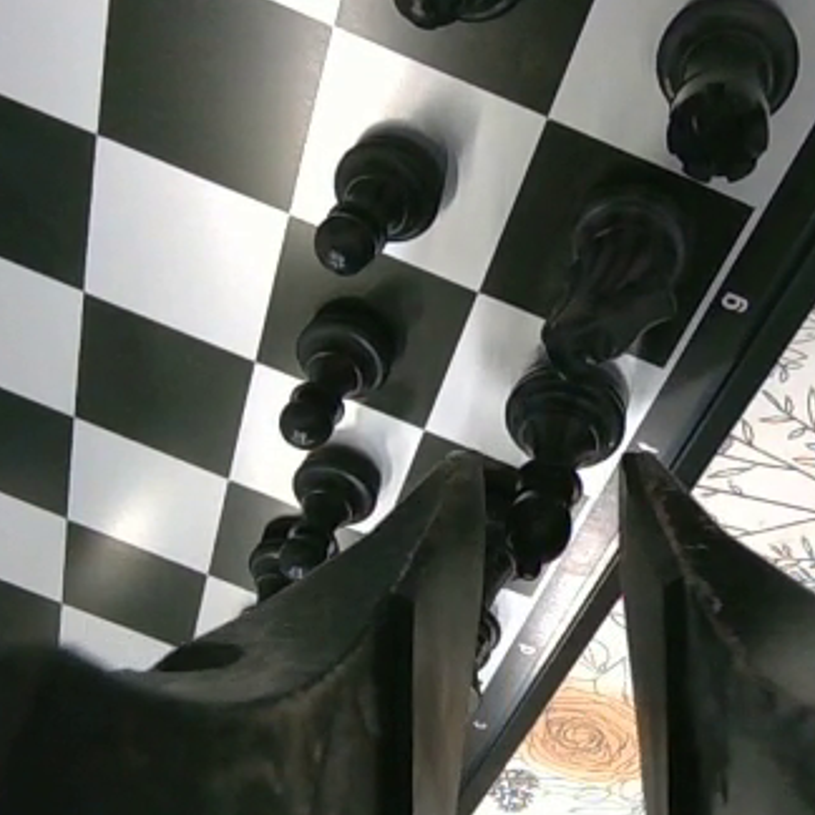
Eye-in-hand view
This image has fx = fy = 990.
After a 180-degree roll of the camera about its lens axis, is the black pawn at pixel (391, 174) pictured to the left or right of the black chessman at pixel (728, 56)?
Right

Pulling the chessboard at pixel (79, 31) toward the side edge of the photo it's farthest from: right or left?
Right

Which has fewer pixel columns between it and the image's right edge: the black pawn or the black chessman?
The black chessman

